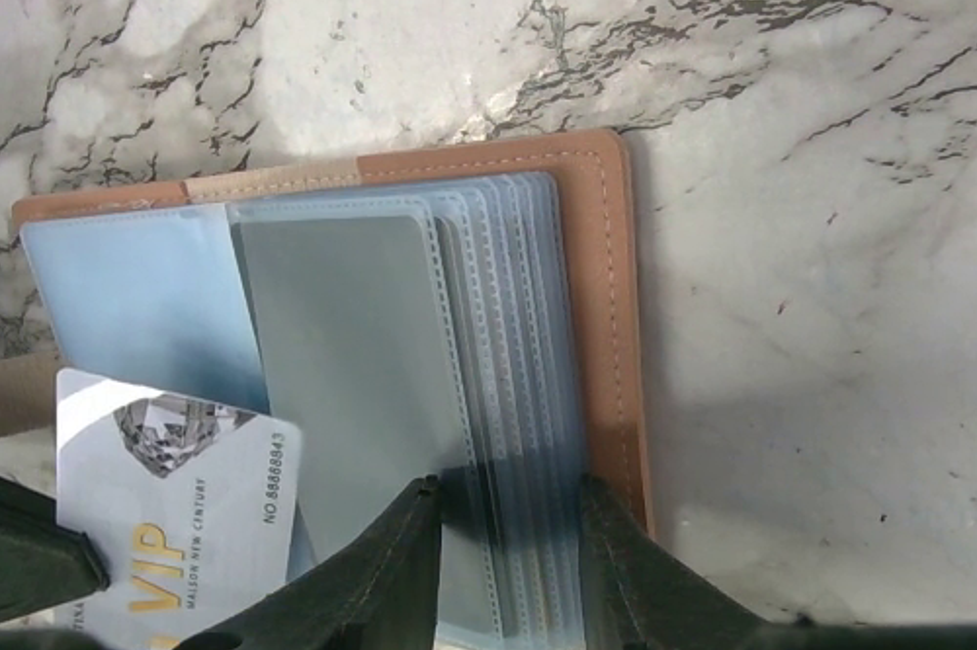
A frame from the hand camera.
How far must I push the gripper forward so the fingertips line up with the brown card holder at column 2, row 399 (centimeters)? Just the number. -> 5.3
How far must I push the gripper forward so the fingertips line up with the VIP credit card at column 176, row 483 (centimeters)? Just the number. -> 1.5
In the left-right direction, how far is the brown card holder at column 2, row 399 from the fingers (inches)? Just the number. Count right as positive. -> -5.6
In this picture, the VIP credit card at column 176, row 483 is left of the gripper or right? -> left
